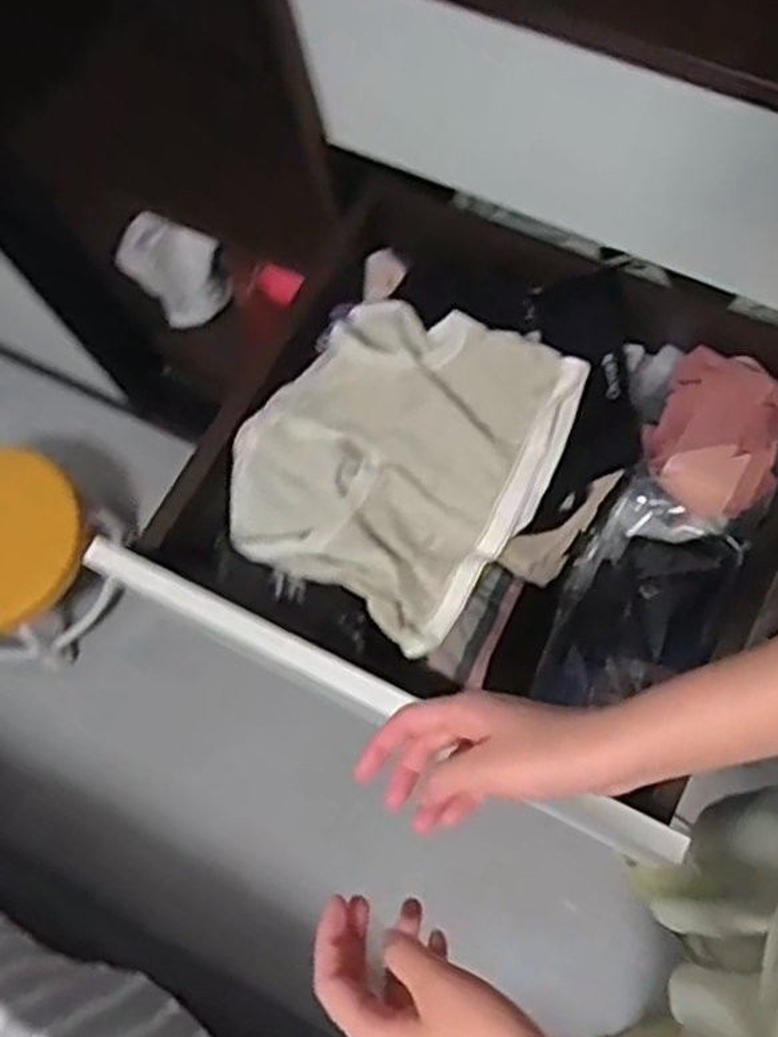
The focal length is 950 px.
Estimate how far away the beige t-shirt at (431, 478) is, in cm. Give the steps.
Opposite edges: (584, 360), (403, 655)
Real size: about 27.4 cm
Size in the image = sqrt((584 - 403)^2 + (655 - 360)^2) = 346 px
Distance = focal length * real size / size in the image = 950 * 27.4 / 346 = 75.2 cm
